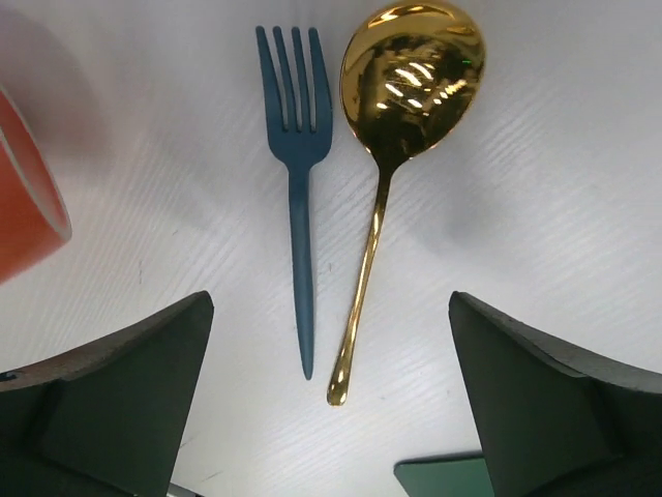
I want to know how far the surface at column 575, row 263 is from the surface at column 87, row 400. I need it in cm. 16.4 centimetres
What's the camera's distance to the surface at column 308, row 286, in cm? 18.1 centimetres
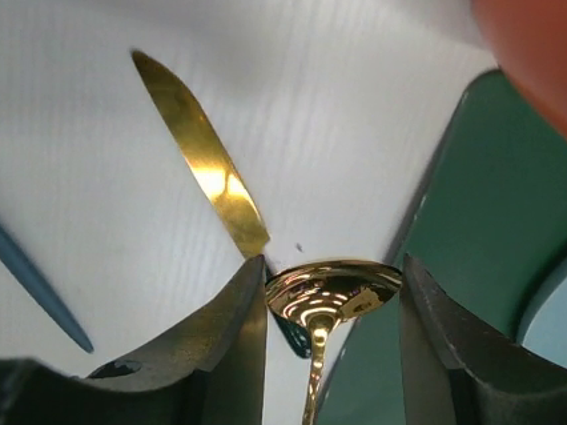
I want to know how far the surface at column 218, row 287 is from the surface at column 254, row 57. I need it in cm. 11.8 centimetres
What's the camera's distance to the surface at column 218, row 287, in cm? 26.3 centimetres
